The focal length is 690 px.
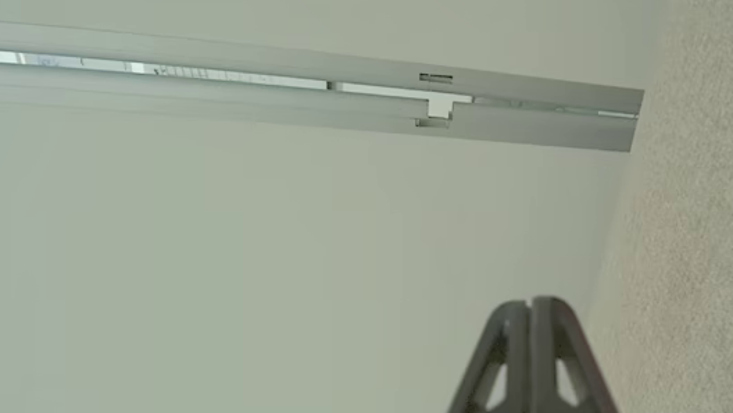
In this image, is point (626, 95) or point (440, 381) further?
point (440, 381)

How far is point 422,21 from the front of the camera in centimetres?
70.4

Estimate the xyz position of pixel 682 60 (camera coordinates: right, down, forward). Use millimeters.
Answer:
(156, -73, 324)

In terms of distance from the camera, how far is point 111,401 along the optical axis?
38.20 inches

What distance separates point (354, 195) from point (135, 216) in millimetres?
241

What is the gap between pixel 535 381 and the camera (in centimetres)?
8.1

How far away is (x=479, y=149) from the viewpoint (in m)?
0.757

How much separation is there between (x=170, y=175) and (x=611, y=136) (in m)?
0.481

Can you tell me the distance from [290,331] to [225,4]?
0.397m

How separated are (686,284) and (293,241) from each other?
23.18 inches

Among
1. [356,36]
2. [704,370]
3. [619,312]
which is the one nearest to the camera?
[704,370]

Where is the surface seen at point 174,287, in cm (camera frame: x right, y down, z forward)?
(-22.1, 9.7, 87.2)

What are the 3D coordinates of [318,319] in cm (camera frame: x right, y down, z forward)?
(-5.6, 14.2, 88.6)

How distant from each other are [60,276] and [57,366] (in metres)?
0.147

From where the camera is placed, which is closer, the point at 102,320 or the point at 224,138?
the point at 224,138

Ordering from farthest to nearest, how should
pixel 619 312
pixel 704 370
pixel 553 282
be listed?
1. pixel 553 282
2. pixel 619 312
3. pixel 704 370

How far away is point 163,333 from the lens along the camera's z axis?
909 mm

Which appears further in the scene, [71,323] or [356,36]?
[71,323]

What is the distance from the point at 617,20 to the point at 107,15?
49.3 cm

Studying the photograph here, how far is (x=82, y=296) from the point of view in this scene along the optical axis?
0.885m

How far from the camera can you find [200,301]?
2.891 ft

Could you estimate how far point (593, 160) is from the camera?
0.752 metres

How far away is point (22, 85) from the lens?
75.6 centimetres
